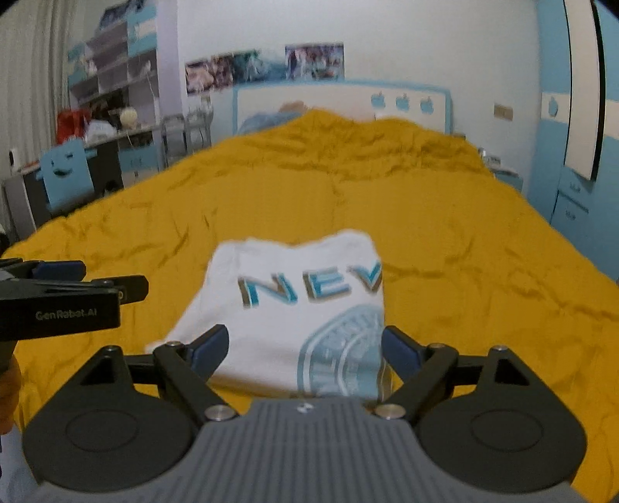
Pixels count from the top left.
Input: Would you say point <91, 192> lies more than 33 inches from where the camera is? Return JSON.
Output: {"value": true}
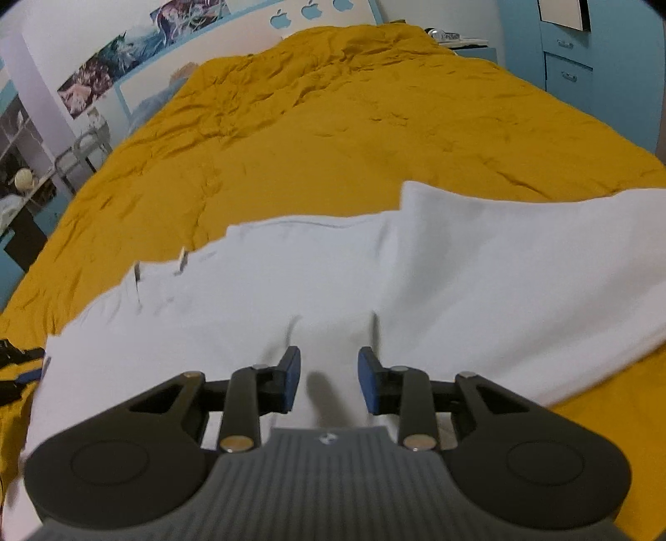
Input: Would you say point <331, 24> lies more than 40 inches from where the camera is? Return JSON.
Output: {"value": true}
